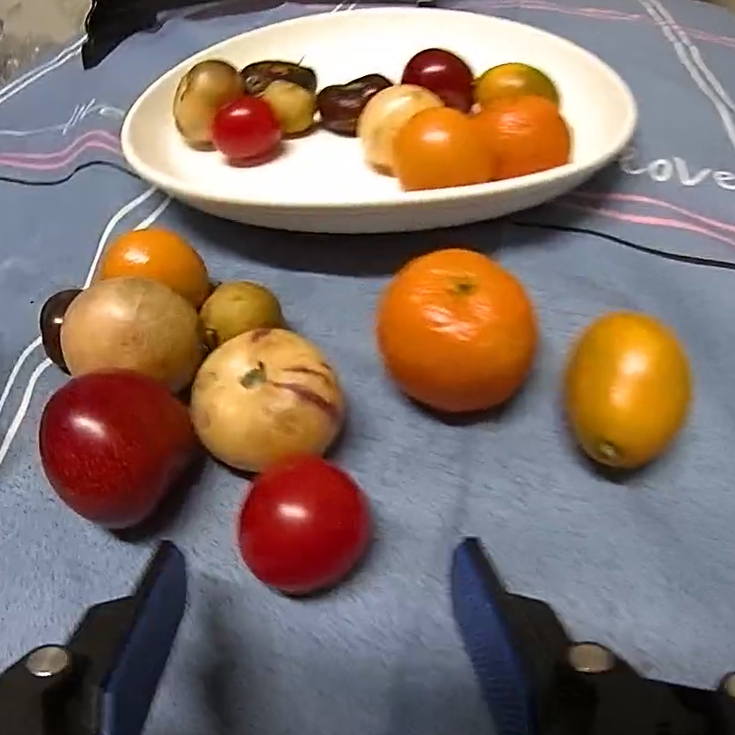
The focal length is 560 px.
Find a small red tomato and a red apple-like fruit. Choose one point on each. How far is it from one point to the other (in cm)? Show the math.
Small red tomato: at (306, 515), depth ≈ 11.9 cm
Red apple-like fruit: at (114, 437), depth ≈ 12.5 cm
Offset across the image ≈ 4.8 cm
Depth offset = 12.5 − 11.9 = 0.6 cm
Total distance = √(offset across the image² + depth offset²) = √(4.8² + 0.6²) = 4.8 cm
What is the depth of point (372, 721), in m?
0.109
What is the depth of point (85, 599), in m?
0.136
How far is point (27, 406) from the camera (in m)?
0.181
